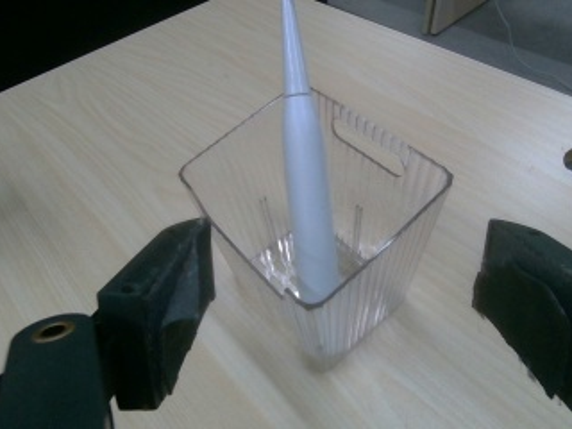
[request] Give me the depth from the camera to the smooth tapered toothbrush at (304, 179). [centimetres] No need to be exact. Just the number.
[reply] 21
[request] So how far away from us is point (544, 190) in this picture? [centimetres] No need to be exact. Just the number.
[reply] 30
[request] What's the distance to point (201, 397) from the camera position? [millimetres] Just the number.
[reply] 237
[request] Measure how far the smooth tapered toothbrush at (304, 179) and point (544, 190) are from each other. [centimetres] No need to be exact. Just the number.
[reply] 22
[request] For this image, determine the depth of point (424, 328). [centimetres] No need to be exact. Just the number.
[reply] 25
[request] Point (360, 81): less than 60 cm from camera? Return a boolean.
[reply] true
